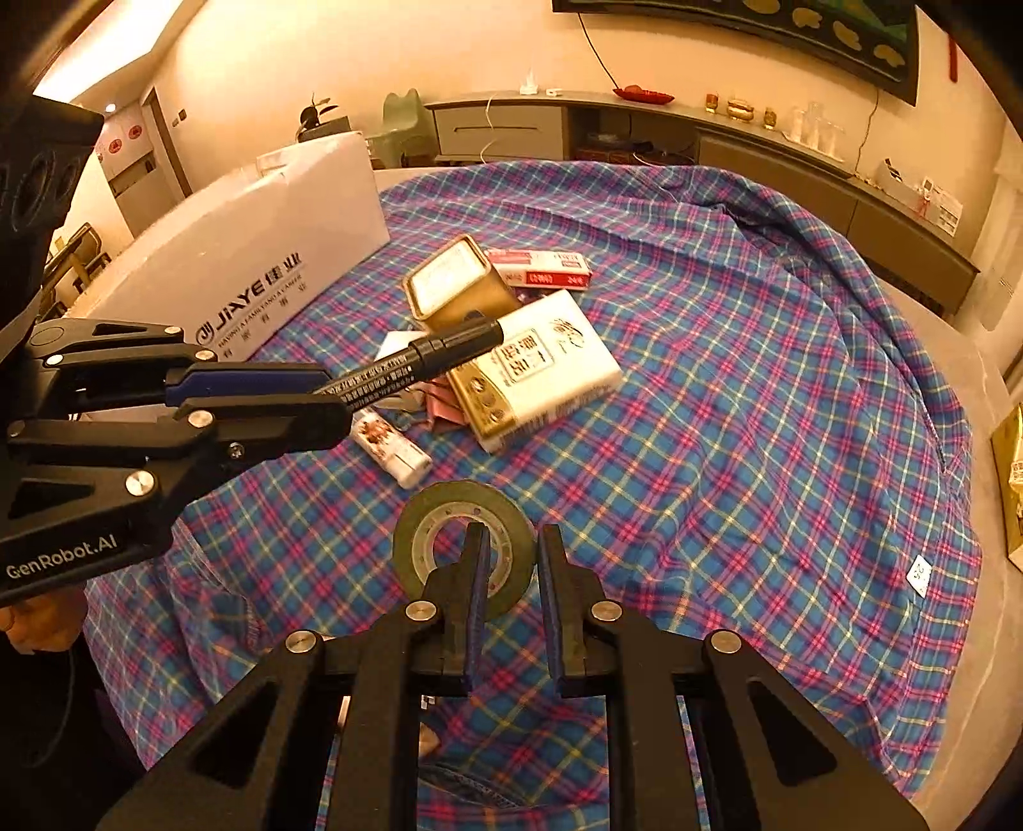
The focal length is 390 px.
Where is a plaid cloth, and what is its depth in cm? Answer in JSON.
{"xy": [779, 454], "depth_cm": 17.2}
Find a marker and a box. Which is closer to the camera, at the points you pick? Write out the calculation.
Marker: at (431, 356), depth ~ 13.0 cm
Box: at (552, 365), depth ~ 17.7 cm
Comparison: 13.0 < 17.7
Closer to the camera: marker
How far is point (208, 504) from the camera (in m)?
0.177
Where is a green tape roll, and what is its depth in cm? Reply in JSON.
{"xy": [438, 503], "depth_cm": 12.5}
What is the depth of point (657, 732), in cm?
4.5
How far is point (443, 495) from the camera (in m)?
0.125
